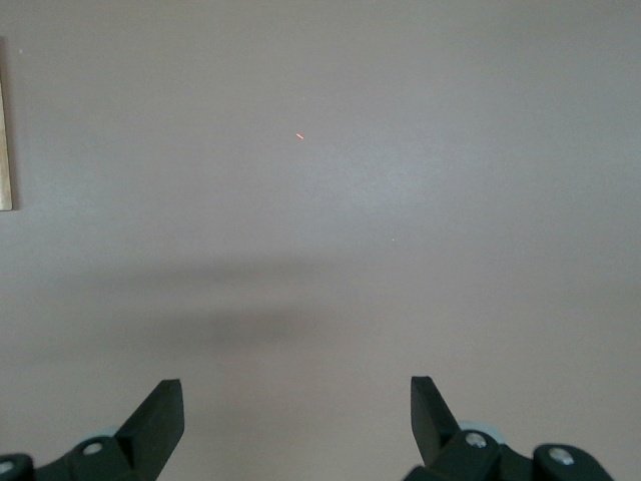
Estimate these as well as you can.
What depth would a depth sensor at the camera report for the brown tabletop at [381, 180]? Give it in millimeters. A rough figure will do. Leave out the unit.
545
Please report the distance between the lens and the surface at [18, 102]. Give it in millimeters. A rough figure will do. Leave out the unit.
539
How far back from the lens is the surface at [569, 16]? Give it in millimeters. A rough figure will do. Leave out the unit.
528
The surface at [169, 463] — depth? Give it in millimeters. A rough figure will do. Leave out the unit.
574
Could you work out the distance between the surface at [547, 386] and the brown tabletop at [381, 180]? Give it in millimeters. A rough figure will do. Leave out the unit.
389
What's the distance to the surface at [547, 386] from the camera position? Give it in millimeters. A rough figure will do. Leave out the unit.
565
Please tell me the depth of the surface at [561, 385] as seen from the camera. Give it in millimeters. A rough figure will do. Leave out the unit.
565
